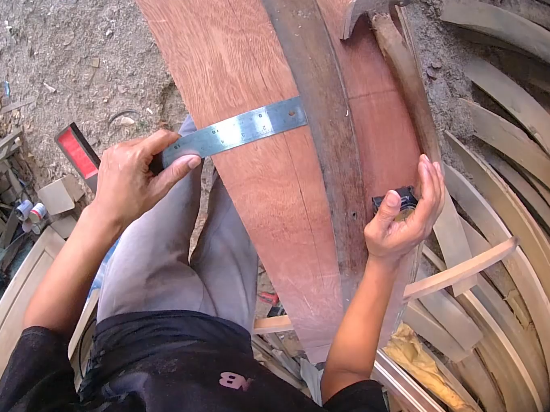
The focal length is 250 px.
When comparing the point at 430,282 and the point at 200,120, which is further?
the point at 430,282

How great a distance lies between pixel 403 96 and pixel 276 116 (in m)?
0.154

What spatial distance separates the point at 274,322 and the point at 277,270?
0.245 metres

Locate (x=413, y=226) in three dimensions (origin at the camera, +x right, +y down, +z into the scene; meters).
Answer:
(0.170, 0.024, 0.267)

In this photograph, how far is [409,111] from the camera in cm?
25.0

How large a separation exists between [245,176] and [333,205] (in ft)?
0.396

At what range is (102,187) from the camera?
237 millimetres

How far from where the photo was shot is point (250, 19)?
0.645 feet

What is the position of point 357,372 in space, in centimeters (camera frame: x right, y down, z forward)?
(15.4, 27.8, 33.5)

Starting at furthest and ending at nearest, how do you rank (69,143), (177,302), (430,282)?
(430,282)
(177,302)
(69,143)

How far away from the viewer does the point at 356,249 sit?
364 millimetres

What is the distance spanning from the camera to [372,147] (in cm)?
28.9

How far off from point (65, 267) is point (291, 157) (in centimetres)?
31.2

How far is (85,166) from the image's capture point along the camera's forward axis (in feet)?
0.836

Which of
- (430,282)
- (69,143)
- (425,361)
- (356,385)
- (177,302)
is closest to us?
(69,143)

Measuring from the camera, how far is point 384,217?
280mm

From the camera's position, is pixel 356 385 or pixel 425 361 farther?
pixel 425 361

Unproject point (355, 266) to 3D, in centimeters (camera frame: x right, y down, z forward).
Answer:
(13.5, 9.9, 38.8)

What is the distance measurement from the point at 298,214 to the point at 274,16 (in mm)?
247

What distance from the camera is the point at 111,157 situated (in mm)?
228

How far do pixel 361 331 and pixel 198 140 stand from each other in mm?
366

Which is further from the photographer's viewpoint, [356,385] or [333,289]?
[333,289]

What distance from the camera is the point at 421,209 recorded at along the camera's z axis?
0.256 meters
